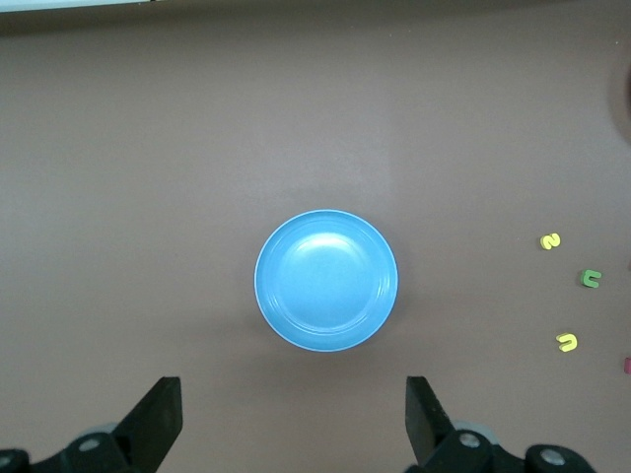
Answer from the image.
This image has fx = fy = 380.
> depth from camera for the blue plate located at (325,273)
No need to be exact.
54 cm.
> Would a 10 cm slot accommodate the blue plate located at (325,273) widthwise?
no
